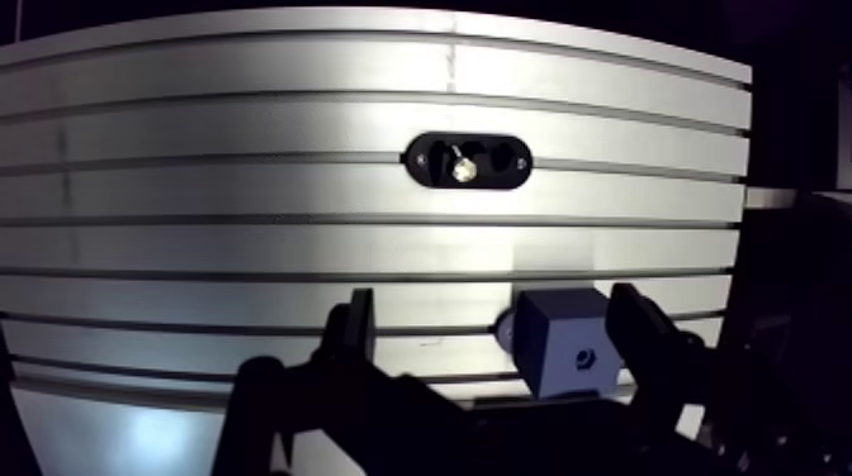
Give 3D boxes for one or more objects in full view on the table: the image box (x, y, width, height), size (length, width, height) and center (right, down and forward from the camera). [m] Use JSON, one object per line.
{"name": "black oval fixture", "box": [402, 133, 130, 57], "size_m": [0.103, 0.043, 0.053], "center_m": [0.037, -0.058, 0.369]}

